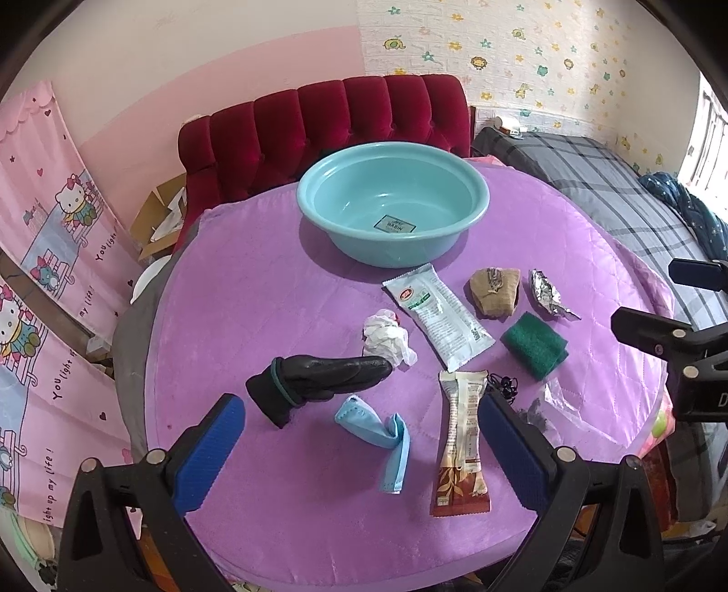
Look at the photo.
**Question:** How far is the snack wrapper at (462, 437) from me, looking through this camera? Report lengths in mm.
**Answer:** The camera is 218 mm from the snack wrapper at (462, 437).

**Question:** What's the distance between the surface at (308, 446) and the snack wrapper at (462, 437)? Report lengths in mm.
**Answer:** Roughly 147 mm.

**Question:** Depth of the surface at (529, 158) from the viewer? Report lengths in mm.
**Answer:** 818 mm from the camera.

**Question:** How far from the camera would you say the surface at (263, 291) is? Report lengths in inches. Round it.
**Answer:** Roughly 14 in from the viewpoint.

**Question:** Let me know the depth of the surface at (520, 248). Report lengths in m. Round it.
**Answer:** The surface at (520, 248) sits about 0.37 m away.

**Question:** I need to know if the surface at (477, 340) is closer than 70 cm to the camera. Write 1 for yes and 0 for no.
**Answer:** 1

